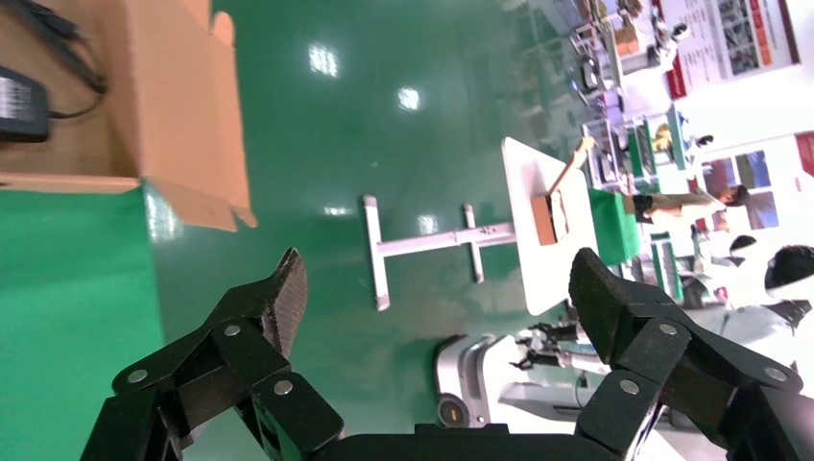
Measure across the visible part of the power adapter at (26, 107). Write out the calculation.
True size ≈ 5.1 cm
Edge pixels: (26, 77), (26, 142)
Size in pixels = 142 − 77 = 65 px
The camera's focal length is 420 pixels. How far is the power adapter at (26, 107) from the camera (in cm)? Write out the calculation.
Distance = focal length × true size ÷ size in pixels = 420 × 5.1 ÷ 65 = 33.0 cm
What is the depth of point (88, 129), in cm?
37.4
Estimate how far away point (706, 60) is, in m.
5.251
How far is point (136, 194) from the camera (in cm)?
40.3
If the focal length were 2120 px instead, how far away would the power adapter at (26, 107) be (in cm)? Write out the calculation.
Distance = focal length × true size ÷ size in pixels = 2120 × 5.1 ÷ 65 = 166.3 cm
